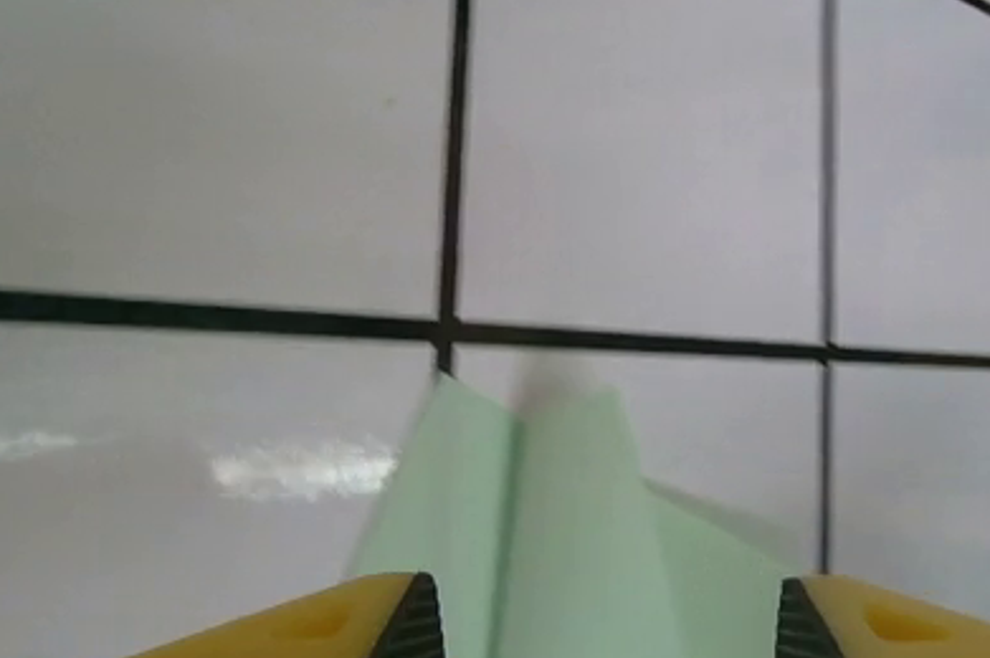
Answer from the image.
Report fingertip-to-paper at (608, 598) range. Reply in plain English.
Answer: Measured at the fingertips, my distance to the paper at (608, 598) is 8.8 centimetres.
